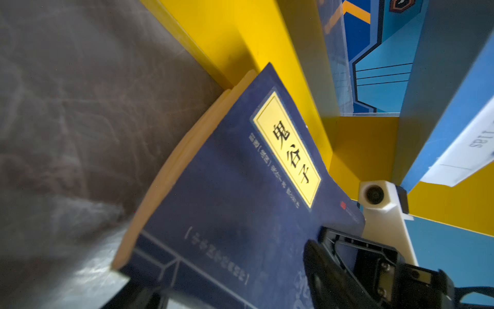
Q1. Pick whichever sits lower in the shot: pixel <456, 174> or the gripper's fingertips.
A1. The gripper's fingertips.

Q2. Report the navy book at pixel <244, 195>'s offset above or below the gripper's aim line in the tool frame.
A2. 0.023 metres up.

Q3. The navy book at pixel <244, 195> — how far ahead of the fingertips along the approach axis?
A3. Approximately 0.016 metres.

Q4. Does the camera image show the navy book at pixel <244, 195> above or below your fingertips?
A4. Above.

